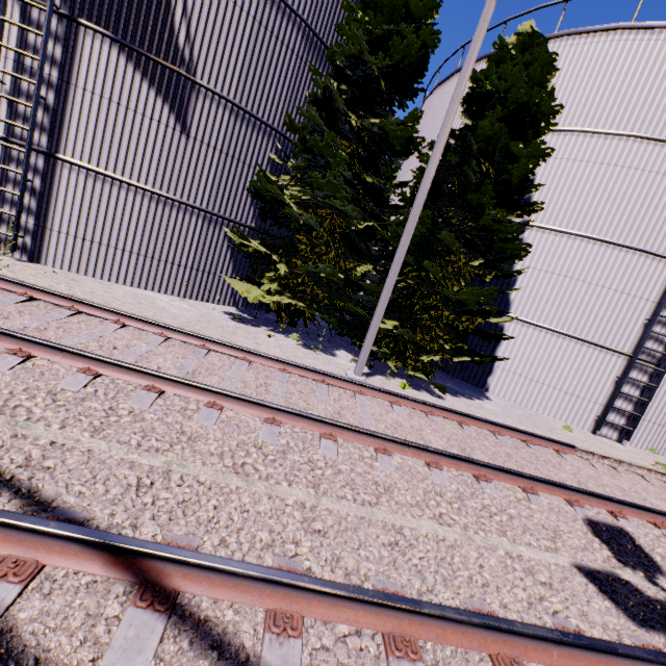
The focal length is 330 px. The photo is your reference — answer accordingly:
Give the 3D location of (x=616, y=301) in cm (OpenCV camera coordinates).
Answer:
(895, -100, 1051)

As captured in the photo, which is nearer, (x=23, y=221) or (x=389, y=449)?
(x=389, y=449)

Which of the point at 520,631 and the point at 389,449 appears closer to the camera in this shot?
the point at 520,631

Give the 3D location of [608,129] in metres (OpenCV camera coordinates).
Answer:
(8.56, -6.32, 10.35)

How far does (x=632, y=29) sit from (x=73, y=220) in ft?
56.2

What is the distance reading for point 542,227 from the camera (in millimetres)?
11141

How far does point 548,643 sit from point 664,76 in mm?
14707

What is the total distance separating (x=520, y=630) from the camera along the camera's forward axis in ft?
7.63

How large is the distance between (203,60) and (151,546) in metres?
11.2

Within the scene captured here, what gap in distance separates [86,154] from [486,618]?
1165 centimetres

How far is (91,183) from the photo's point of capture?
28.6 feet

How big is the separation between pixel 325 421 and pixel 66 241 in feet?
29.7

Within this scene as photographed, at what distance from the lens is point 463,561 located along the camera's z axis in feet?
10.5

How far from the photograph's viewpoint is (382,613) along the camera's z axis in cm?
223

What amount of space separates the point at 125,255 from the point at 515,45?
12625mm

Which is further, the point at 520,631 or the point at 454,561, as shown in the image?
the point at 454,561

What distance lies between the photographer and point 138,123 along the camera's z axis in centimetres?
872

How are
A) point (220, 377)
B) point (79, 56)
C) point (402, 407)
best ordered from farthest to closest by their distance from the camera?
point (79, 56)
point (402, 407)
point (220, 377)

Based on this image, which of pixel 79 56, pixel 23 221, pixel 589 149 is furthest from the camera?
pixel 589 149

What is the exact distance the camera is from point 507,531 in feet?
13.1

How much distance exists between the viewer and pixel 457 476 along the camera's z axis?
4691mm

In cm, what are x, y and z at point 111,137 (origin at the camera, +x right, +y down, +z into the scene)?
(-572, -504, 861)

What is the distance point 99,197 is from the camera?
8.87 metres
